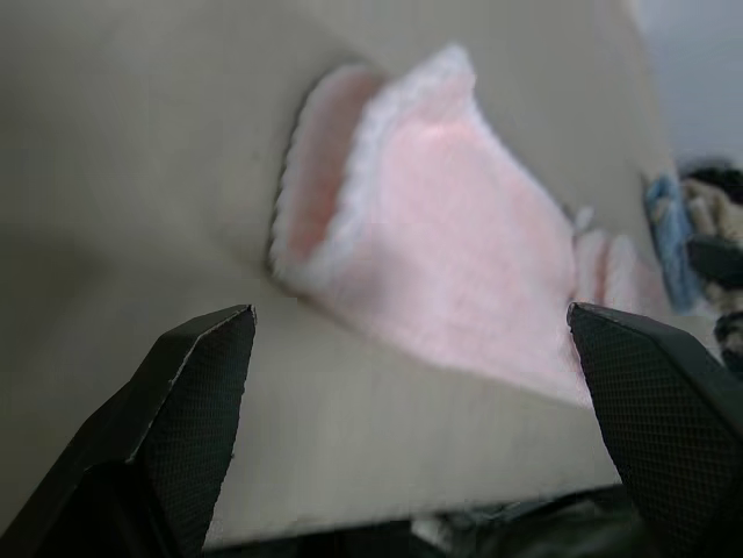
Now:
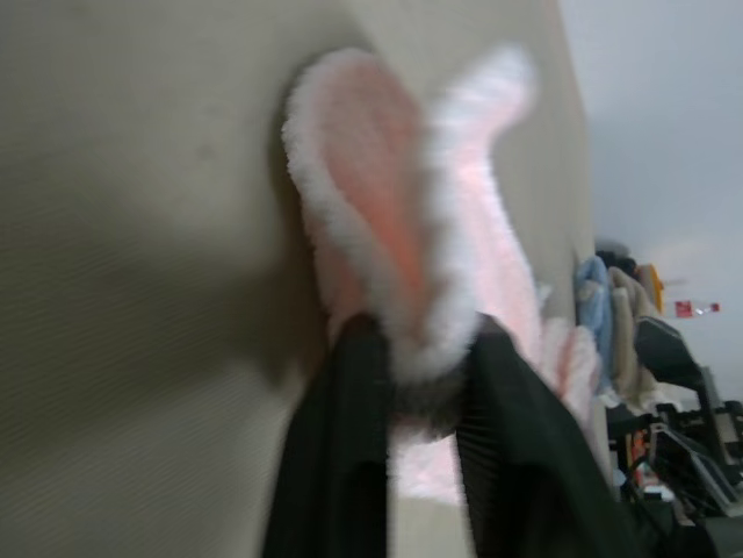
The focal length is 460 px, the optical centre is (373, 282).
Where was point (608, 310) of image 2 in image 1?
[686, 224]
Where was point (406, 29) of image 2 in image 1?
[385, 28]
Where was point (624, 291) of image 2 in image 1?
[700, 201]
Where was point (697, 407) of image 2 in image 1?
out of view
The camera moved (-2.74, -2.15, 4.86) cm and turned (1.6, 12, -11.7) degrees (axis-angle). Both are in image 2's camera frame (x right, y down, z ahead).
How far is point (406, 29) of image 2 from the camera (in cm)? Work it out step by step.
Same point in image 1: (385, 28)
Lens distortion: small
Without the rotation = (385, 28) rotated by (-1.6, -12, 11.7) degrees = (339, 41)
Shift in x = 339 - 406 = -67 px
Pixels from centre = 339 - 373 = -34 px
Depth = (focal length * move right - pixels from centre * move ahead) / shift = (460 * (-2.74) - (-34) * 4.86) / (-67) = (-1260.4 - (-165.24)) / (-67) = -1095.16 / (-67) = 16.3 cm
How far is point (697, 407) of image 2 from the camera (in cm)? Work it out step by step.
Same point in image 1: out of view, so can't triangulate
Depth by eye: about 27.6 cm
